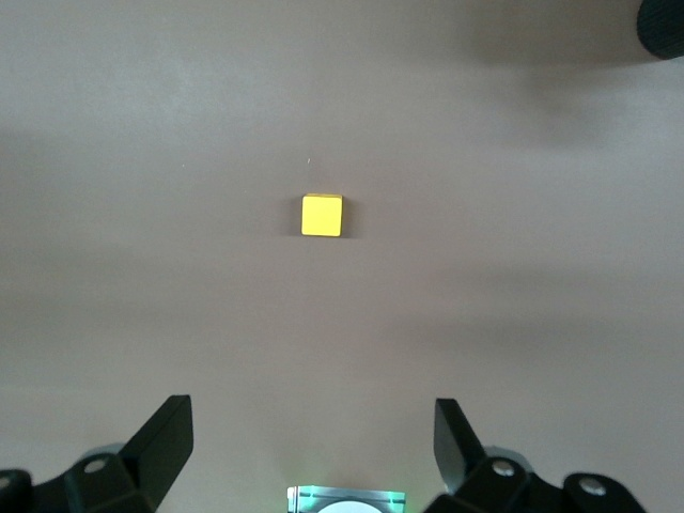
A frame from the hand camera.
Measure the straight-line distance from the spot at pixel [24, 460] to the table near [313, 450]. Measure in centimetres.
About 48.7 cm.

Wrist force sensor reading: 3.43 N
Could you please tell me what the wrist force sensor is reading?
The wrist force sensor is reading 3.43 N.

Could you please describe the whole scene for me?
A yellow block sits on a smooth, greyish surface with soft shadows around it. Two black gripper fingers come in from the bottom corners, with a pale greenish, shiny object between them at the bottom edge. Part of a dark, rounded object is visible in the top right corner.

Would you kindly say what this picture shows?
It shows a small yellow block on a plain greyish surface, with the two black fingers of a gripper reaching in from the bottom.

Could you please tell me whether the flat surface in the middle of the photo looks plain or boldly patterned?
It looks plain, with only soft shadows and a few tiny specks on it.

